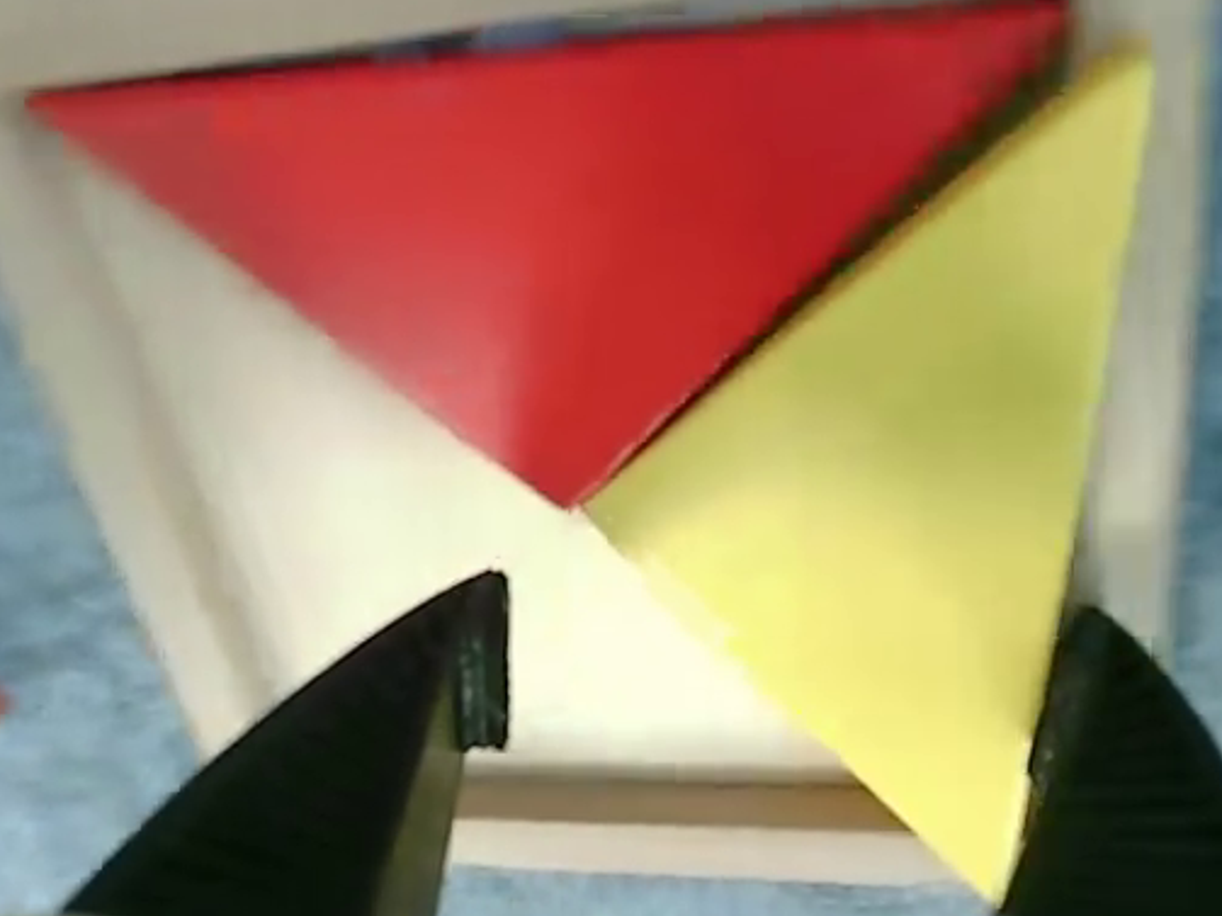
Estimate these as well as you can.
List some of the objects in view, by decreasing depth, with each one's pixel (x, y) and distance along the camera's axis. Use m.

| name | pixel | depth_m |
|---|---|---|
| yellow triangle block | [875, 513] | 0.110 |
| red triangle block | [550, 253] | 0.106 |

